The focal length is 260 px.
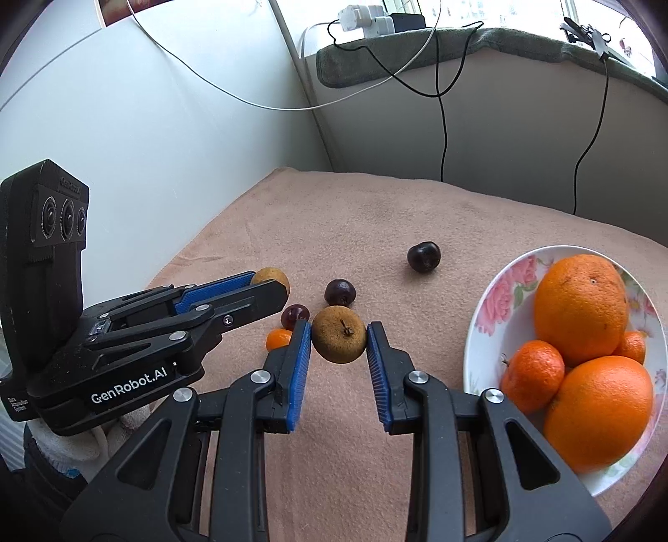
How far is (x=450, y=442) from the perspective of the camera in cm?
4.9

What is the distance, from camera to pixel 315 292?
230 millimetres

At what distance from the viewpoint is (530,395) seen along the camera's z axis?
0.288 ft

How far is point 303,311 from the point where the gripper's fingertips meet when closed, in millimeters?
78

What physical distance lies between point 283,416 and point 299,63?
550 mm

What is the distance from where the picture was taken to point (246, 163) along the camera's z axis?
0.395m

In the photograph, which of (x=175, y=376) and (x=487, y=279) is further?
(x=487, y=279)

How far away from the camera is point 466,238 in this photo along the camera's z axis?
21.6 centimetres

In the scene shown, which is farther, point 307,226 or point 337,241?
point 307,226

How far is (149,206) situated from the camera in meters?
0.281

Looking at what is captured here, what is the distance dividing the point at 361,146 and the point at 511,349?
454mm

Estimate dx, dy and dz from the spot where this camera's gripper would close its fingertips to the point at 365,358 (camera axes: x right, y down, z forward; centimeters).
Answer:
(2.0, 3.2, 4.4)

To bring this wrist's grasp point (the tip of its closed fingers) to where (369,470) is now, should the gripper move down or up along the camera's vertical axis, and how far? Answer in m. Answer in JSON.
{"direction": "down", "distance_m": 0.087}

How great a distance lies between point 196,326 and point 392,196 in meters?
0.252

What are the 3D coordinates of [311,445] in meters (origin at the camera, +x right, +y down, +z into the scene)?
(-0.016, 0.119, 0.135)

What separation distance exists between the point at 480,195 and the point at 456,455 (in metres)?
0.278

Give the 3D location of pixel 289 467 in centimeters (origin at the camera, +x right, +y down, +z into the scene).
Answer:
(-3.0, 13.3, 12.6)

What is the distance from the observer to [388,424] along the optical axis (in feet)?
0.216

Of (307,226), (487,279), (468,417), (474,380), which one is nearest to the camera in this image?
(468,417)

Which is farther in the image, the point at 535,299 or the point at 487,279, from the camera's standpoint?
the point at 487,279

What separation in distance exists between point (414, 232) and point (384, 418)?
199 mm

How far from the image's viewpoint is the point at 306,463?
4.99 inches

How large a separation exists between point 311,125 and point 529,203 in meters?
0.447

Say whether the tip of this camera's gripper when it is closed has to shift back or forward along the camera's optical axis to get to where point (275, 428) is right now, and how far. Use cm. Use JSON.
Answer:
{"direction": "back", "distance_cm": 6.4}

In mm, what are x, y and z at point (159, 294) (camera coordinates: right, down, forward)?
(-111, 20, 134)

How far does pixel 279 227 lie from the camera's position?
0.316 metres

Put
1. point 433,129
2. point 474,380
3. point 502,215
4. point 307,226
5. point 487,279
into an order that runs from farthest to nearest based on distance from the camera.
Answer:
1. point 433,129
2. point 307,226
3. point 502,215
4. point 487,279
5. point 474,380
